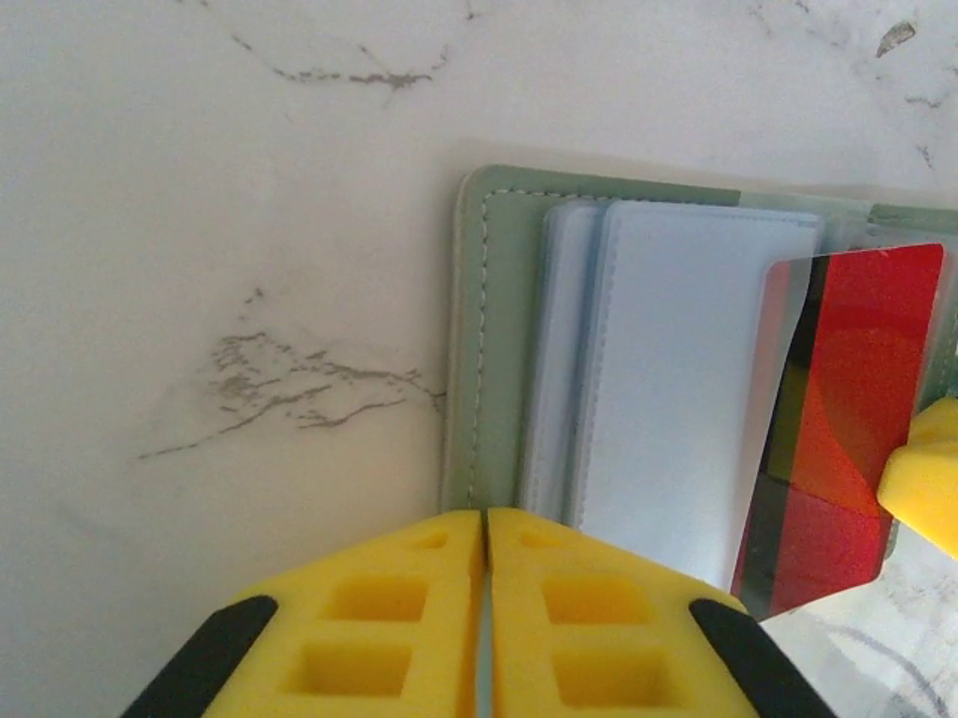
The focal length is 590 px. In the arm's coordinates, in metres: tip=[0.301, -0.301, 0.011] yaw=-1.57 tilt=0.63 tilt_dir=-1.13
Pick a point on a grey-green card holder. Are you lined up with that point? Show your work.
Grey-green card holder: at (494, 299)
Spot straight below the gripper: (480, 537)
Offset right in the picture ≈ 0.001 m
Offset up in the picture ≈ 0.039 m
Picture right, in the arm's axes = (cos(yaw), sin(yaw)) = (cos(-1.57), sin(-1.57)) = (0.001, -1.000)
Picture up, in the arm's axes = (-sin(yaw), cos(yaw)) = (1.000, 0.001)
Move = offset right × picture right + offset up × picture up = 0.001 × (0.001, -1.000) + 0.039 × (1.000, 0.001) = (0.039, -0.001) m
Target = tip + move = (0.301, -0.301) + (0.039, -0.001) = (0.340, -0.302) m
Distance to move = √(0.039² + (-0.001)²) = 0.039 m
Lined up (within 0.02 m)? 0.039 ≥ 0.02, so no
